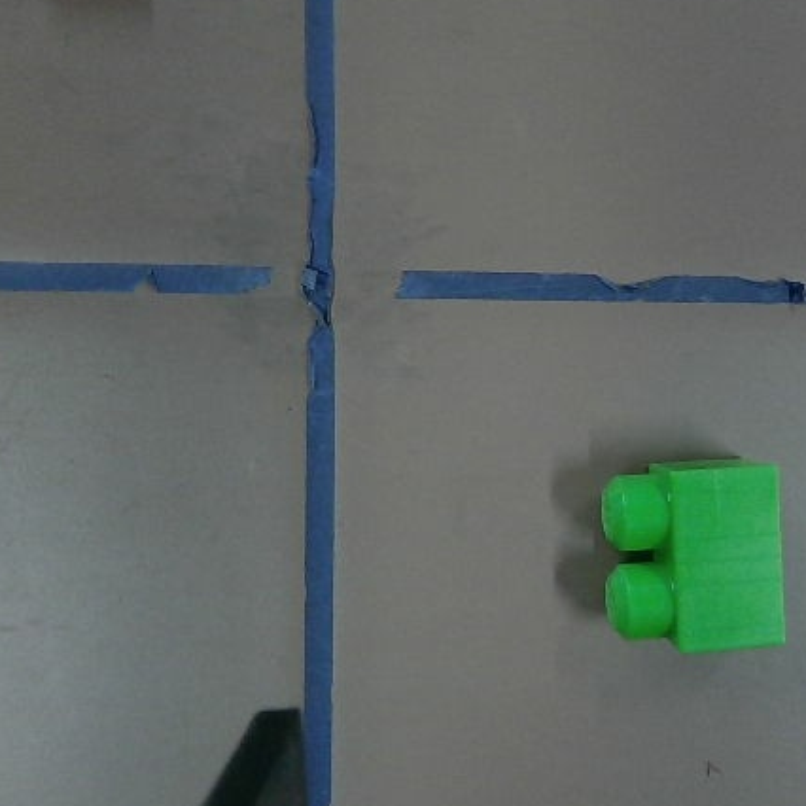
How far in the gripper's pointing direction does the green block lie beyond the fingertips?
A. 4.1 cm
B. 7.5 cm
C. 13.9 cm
C.
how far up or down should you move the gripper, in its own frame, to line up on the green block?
up 0.7 cm
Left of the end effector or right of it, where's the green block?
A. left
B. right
B.
